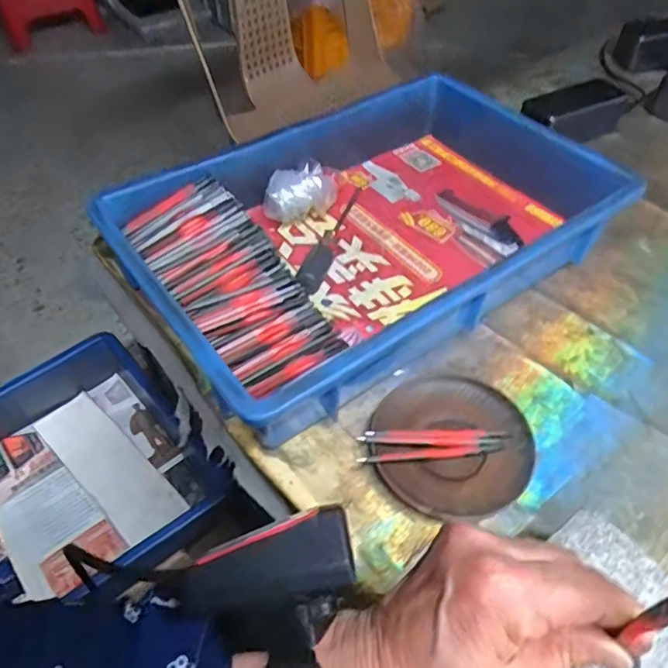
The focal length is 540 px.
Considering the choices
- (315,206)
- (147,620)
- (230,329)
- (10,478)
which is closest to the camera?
(147,620)

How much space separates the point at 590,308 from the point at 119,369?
1.819ft

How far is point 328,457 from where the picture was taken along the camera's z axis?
404 millimetres

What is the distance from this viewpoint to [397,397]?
423mm

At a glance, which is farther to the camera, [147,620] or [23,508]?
[23,508]

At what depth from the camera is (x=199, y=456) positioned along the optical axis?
634 mm

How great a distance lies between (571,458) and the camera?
15.38 inches

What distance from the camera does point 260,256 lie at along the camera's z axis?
472mm

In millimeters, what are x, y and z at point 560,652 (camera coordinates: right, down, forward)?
(88, 124, 211)

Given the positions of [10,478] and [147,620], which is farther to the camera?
[10,478]

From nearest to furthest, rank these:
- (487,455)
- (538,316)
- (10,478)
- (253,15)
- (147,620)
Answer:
(147,620) < (487,455) < (538,316) < (10,478) < (253,15)

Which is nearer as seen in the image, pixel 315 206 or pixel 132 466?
pixel 315 206

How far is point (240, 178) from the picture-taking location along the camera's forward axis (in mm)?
535

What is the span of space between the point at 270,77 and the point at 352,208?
570 millimetres

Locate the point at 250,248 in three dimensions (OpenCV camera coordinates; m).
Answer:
(-0.072, -0.074, 0.469)

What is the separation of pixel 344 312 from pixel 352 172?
0.216 m

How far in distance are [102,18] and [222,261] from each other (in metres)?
1.894

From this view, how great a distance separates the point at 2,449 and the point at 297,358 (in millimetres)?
419

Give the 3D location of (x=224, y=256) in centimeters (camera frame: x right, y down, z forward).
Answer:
(-9.4, -6.6, 46.7)

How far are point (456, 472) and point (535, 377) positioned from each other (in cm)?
12.1

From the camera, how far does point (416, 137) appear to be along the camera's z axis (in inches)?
26.29

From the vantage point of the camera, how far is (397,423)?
0.409 m

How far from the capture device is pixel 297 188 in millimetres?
529
